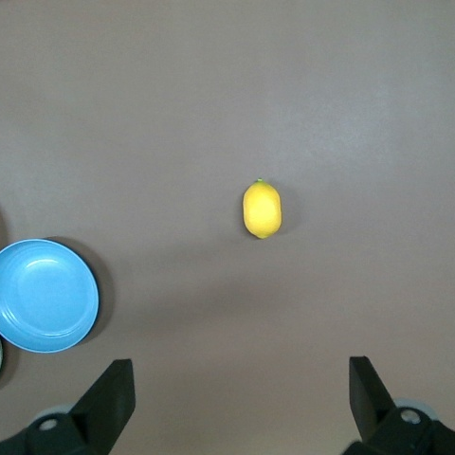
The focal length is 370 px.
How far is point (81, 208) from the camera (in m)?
0.61
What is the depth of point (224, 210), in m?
0.61
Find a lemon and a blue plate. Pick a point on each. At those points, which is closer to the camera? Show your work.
Lemon: at (261, 198), depth: about 55.0 cm
Blue plate: at (40, 291), depth: about 61.9 cm
Depths: 55.0 < 61.9
Closer to the camera: lemon
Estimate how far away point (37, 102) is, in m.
0.59
